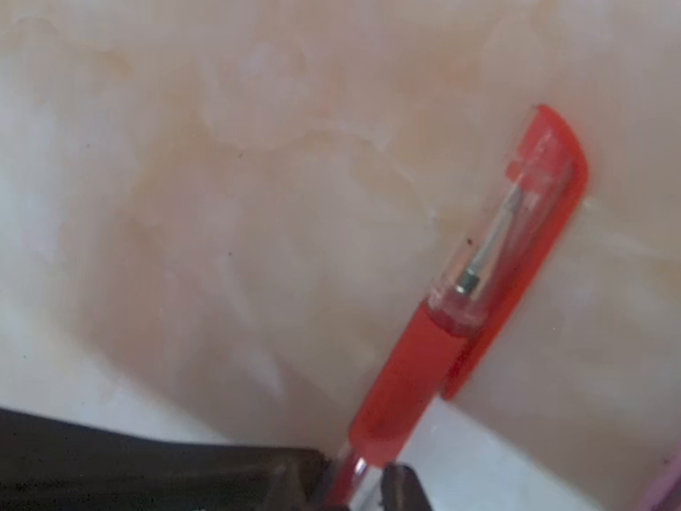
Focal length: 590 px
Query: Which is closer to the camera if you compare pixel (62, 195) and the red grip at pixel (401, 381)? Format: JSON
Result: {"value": "red grip at pixel (401, 381)"}
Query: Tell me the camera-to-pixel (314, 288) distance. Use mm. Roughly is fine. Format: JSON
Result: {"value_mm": 128}
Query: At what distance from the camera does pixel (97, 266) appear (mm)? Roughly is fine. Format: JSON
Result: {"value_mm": 161}
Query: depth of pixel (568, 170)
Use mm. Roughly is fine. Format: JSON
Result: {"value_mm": 98}
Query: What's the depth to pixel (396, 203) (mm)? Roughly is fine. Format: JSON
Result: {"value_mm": 116}
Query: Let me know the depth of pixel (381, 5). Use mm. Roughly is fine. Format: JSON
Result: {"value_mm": 111}
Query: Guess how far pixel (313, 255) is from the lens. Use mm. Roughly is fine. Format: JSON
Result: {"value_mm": 127}
